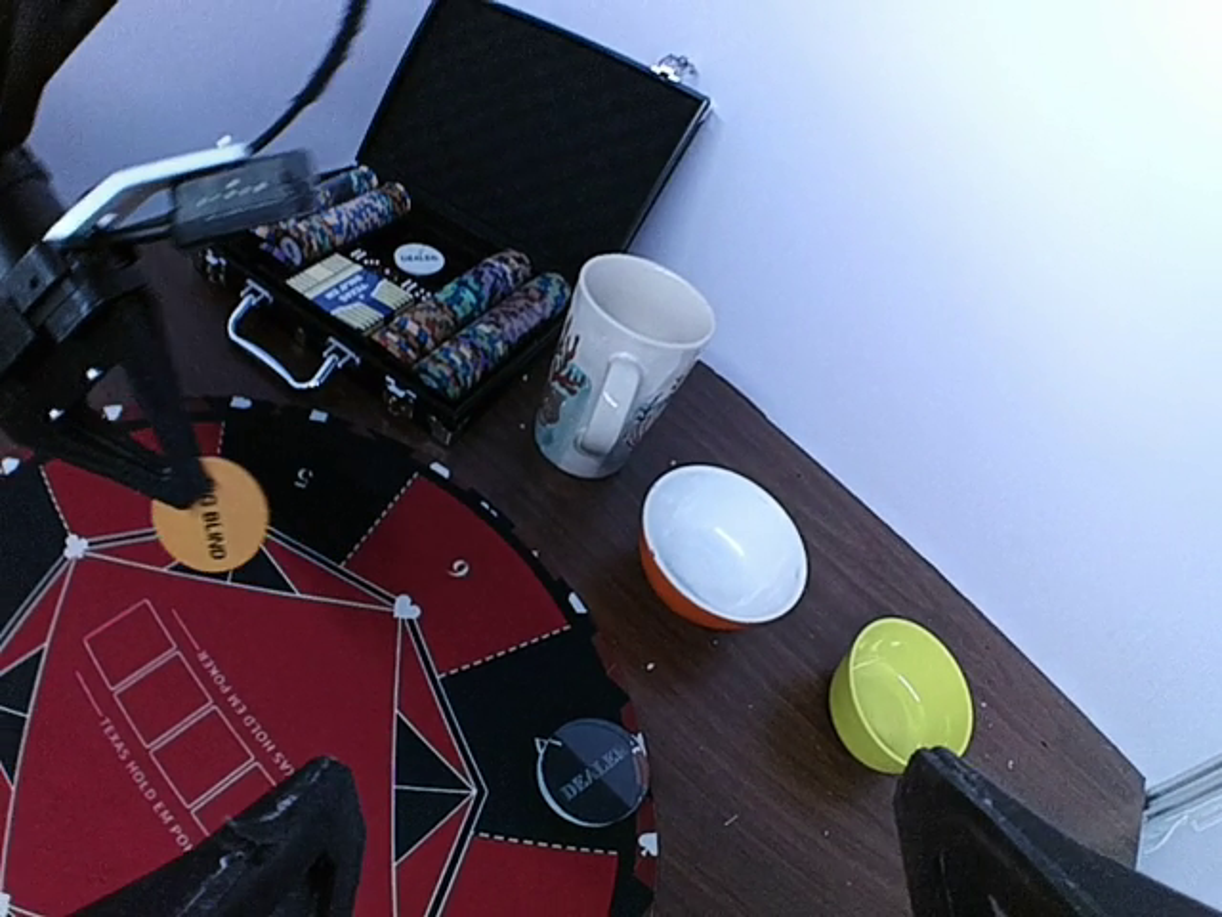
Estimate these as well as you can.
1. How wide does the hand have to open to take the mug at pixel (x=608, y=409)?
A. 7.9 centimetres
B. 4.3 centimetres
A
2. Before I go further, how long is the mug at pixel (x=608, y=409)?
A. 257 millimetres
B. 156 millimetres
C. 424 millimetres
B
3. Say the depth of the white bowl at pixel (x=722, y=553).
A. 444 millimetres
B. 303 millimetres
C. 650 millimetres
A
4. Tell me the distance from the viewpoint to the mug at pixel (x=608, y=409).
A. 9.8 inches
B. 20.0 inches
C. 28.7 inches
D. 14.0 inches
D
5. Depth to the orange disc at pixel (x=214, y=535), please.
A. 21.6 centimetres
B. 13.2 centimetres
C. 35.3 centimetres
A
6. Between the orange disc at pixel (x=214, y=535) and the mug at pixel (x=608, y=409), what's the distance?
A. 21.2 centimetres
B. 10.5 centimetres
A
